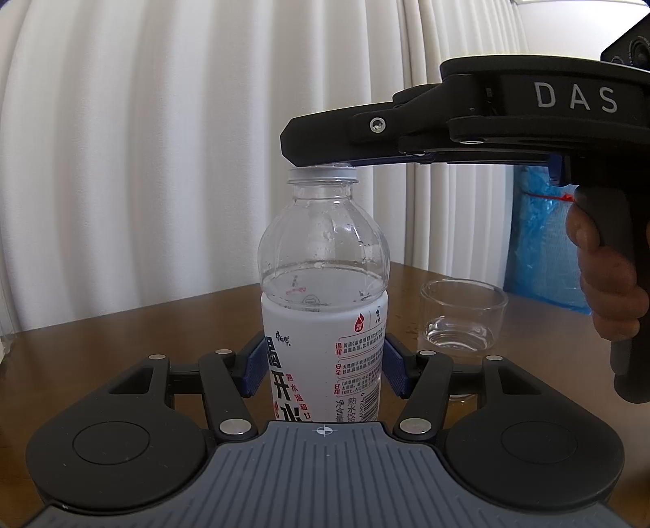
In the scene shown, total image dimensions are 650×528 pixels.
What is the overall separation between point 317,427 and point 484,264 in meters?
1.141

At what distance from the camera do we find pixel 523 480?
4.0cm

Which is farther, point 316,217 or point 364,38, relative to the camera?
point 364,38

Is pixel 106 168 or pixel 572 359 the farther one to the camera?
pixel 106 168

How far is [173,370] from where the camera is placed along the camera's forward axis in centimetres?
8.5

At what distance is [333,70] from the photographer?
1.808 ft

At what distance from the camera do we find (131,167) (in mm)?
380

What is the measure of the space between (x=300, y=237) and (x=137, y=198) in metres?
0.421

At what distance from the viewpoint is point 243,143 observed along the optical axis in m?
0.480

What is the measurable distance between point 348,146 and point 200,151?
44.1 cm

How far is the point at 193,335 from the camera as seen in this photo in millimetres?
339

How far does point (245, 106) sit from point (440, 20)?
2.249ft

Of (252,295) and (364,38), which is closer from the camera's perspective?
(252,295)

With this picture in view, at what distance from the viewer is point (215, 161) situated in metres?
0.467

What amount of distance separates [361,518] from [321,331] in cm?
7.0

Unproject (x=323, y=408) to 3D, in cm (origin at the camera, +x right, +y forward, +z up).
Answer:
(-0.2, 11.6, -5.7)

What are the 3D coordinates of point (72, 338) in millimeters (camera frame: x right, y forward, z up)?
(-342, 293, -93)

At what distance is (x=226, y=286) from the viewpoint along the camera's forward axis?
534mm

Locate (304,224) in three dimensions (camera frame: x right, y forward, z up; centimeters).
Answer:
(-0.8, 10.9, 1.6)

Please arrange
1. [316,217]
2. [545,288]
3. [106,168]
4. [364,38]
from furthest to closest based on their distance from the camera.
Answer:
[545,288] → [364,38] → [106,168] → [316,217]

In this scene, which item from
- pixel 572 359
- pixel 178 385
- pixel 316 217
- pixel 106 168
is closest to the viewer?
pixel 178 385

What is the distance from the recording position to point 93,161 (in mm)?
317

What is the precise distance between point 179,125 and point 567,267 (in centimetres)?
131.3
